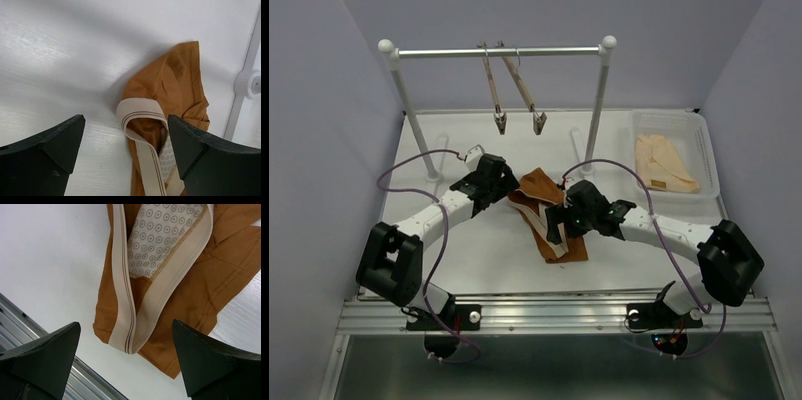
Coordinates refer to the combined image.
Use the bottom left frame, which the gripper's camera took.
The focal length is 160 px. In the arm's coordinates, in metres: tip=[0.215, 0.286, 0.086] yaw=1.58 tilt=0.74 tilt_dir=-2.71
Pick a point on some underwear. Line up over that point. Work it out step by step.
Underwear: at (204, 285)
Where the gripper would land: (135, 316)
Gap right in the image ≈ 0.067 m
Gap up in the image ≈ 0.031 m
Image right, in the arm's axes = (cos(yaw), sin(yaw)) = (cos(1.58), sin(1.58)) = (-0.009, 1.000)
Image up, in the arm's axes = (-sin(yaw), cos(yaw)) = (-1.000, -0.009)
Move = gap right · image right + gap up · image up = 0.067 · (-0.009, 1.000) + 0.031 · (-1.000, -0.009) = (-0.032, 0.067) m
Target = tip + move = (0.215, 0.286) + (-0.032, 0.067) = (0.183, 0.353) m
Length of the move = √((-0.032)² + 0.067²) = 0.074 m
Already lined up (within 0.02 m)? 0.074 ≥ 0.02, so no
